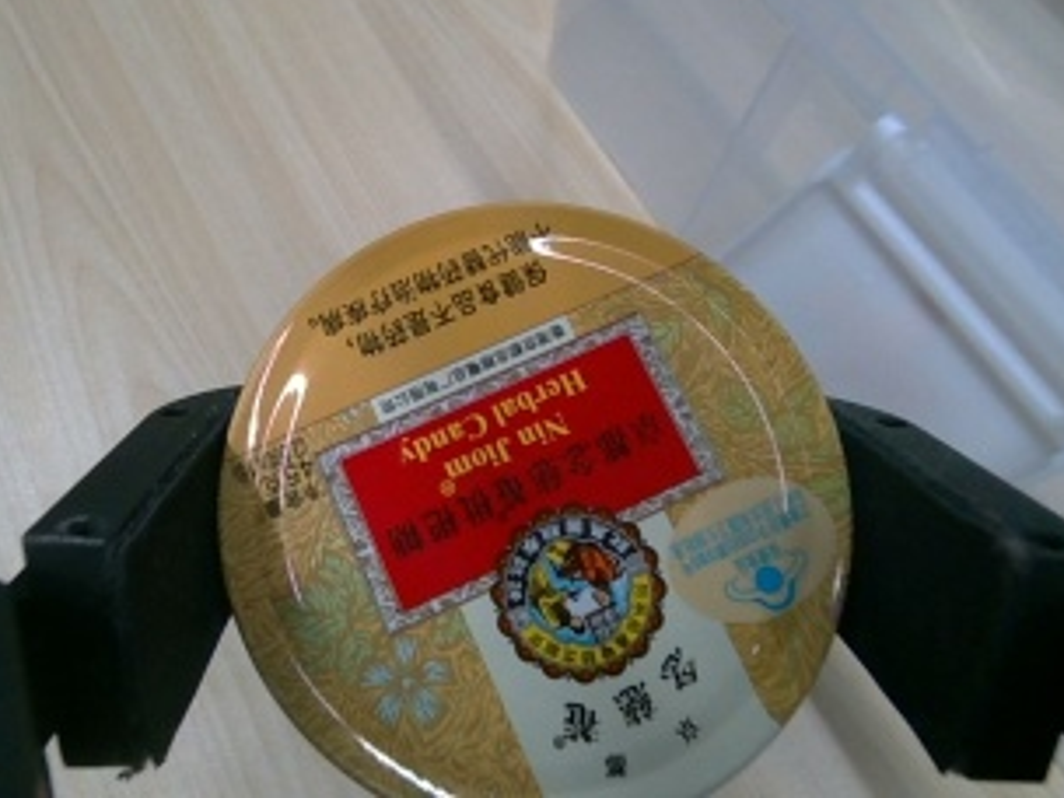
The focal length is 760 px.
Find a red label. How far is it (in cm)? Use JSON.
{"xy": [565, 439], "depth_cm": 8.0}
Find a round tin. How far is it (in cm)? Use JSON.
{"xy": [540, 509], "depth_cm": 7.9}
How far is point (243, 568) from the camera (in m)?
0.078
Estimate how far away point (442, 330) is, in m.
0.083
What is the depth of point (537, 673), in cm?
7.6
